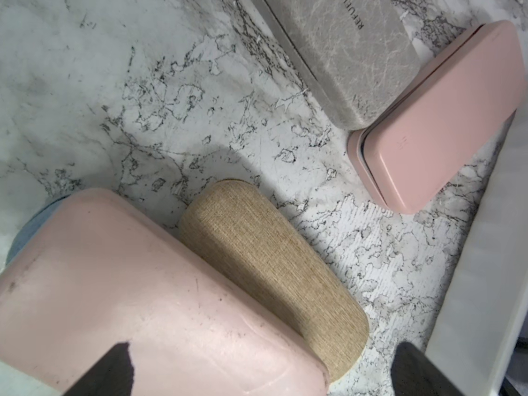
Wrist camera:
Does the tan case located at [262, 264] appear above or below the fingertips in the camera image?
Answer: above
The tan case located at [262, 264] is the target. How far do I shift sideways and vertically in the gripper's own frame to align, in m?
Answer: right: 0.005 m, then down: 0.035 m
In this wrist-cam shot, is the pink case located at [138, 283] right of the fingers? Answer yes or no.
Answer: no
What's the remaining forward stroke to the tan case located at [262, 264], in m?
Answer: 0.081 m
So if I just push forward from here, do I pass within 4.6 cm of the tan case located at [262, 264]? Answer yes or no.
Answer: yes
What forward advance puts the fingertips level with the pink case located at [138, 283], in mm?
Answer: 36 mm
